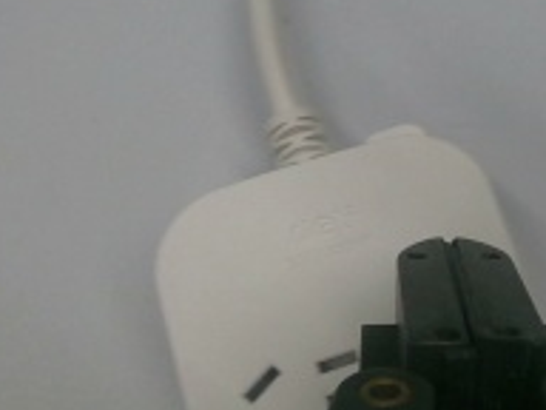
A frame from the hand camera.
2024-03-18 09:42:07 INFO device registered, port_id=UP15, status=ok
- Check whether the distance from the camera to pixel (388, 106) is below 40 cm. Yes or no?
= yes
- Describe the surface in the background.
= A plain grey surface
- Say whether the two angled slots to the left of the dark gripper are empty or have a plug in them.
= Empty
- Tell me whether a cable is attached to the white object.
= Yes, a cable is attached.
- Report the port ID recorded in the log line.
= UP15
